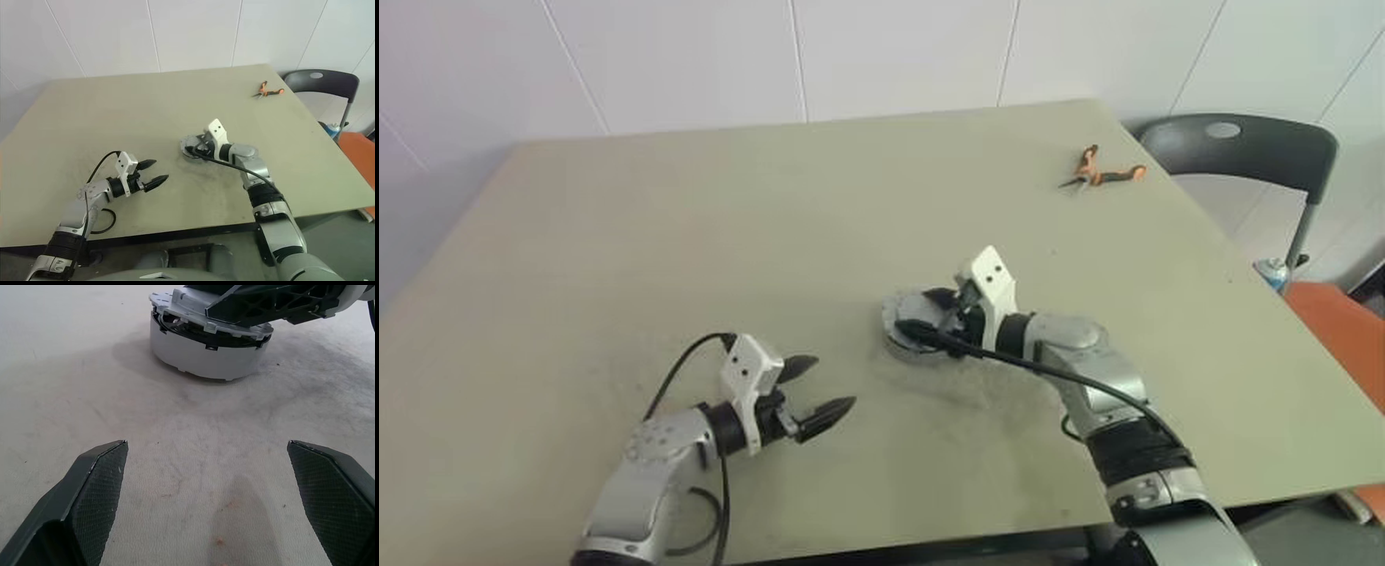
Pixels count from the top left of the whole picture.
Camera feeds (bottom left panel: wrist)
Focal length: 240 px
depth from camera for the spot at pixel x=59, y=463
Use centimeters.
11.5 cm

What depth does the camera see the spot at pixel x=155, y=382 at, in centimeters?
17.1 cm

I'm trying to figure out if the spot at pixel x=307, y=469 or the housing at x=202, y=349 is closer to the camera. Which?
The spot at pixel x=307, y=469

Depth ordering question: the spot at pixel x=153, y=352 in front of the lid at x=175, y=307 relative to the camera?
No

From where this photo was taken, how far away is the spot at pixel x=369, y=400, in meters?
0.199 m

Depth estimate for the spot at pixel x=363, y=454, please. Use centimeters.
14.9 cm

